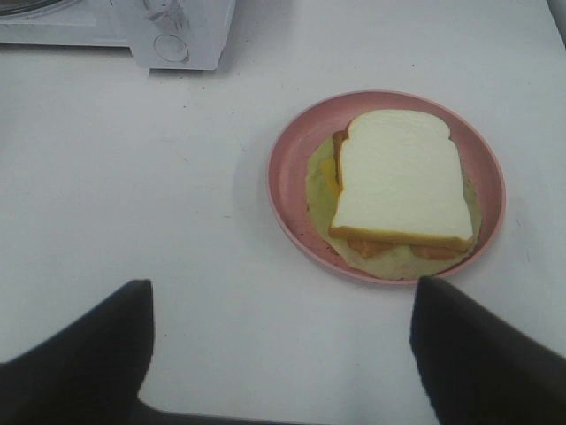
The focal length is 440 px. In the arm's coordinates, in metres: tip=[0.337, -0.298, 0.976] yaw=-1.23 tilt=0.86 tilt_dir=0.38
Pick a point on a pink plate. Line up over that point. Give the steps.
Pink plate: at (291, 163)
Spot straight below the gripper: (289, 390)
Gap right in the picture: about 0.004 m
Gap up in the picture: about 0.206 m
Picture right, in the arm's axes = (cos(yaw), sin(yaw)) = (cos(-1.23), sin(-1.23)) = (0.334, -0.942)
Picture up, in the arm's axes = (-sin(yaw), cos(yaw)) = (0.942, 0.334)
Move = gap right * picture right + gap up * picture up = 0.004 * (0.334, -0.942) + 0.206 * (0.942, 0.334) = (0.195, 0.065) m
Target = tip + move = (0.337, -0.298) + (0.195, 0.065) = (0.532, -0.233) m
Distance to move = sqrt(0.195^2 + 0.065^2) = 0.206 m
Lined up to begin with (within 0.02 m)? 0.206 >= 0.02, so no
